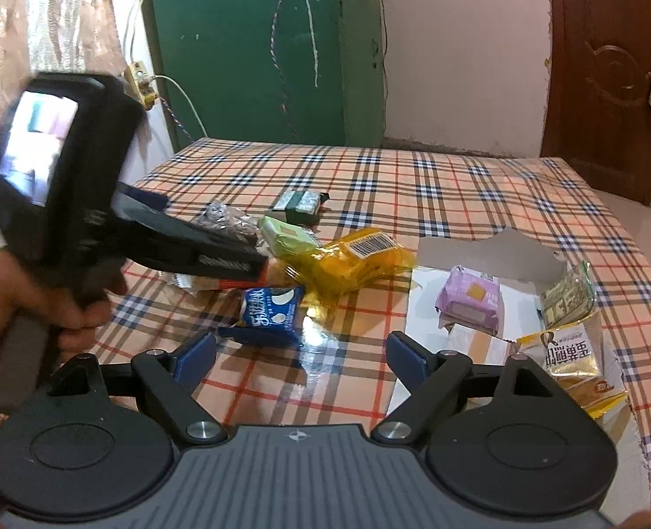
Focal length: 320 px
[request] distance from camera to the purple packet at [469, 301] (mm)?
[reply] About 248 mm
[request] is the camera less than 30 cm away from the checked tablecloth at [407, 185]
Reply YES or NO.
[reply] NO
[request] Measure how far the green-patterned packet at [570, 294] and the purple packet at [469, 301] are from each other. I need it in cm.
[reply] About 9.9 cm
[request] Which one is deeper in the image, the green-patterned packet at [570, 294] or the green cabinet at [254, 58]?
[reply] The green cabinet
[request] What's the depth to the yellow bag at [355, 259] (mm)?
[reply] About 270 mm
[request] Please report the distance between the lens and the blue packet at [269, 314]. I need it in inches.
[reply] About 9.5 in
